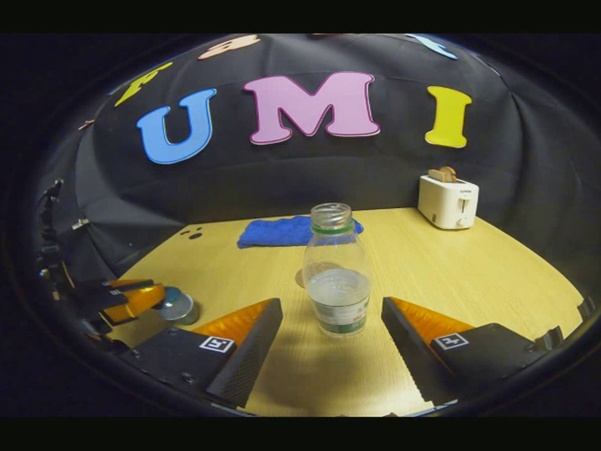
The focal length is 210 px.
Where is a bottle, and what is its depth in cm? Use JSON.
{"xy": [337, 271], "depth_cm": 18.0}
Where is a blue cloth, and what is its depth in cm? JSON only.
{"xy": [282, 232], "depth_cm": 58.1}
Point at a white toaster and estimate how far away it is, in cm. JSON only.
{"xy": [449, 198], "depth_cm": 50.3}
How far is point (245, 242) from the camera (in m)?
0.558
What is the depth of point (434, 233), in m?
0.548
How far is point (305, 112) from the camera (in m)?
0.511
